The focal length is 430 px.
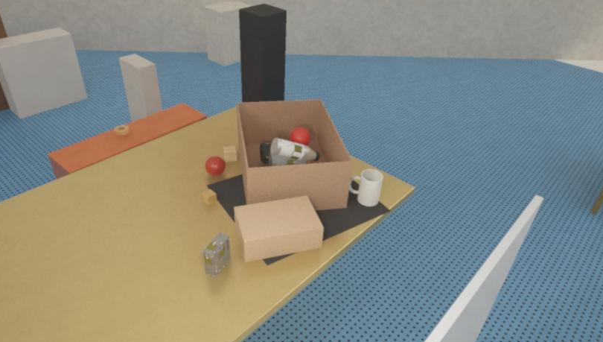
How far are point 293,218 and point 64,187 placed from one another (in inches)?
29.16

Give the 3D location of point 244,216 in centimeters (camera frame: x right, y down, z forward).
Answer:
(-15.3, 12.2, 116.0)

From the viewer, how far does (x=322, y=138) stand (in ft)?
5.07

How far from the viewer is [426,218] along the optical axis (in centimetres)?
250.3

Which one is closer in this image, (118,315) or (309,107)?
(118,315)

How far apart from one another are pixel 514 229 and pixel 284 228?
0.57m

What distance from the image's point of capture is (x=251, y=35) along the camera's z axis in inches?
91.23

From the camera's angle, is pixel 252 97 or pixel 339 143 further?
pixel 252 97

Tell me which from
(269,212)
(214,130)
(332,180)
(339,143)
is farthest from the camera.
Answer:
(214,130)

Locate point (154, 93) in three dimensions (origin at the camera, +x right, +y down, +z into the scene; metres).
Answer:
(-0.928, -0.489, 2.736)

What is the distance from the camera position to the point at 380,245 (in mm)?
2305

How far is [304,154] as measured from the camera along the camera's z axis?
1332 millimetres

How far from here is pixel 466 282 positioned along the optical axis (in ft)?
6.97

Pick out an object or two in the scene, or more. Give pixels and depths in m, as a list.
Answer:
- cube (230, 153): 1.482 m
- box (217, 255): 1.055 m
- mug (368, 188): 1.300 m

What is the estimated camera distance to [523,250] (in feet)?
7.63

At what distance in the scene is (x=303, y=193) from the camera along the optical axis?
4.140 feet

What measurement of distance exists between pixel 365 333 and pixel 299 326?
284 millimetres

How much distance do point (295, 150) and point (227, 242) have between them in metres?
0.37
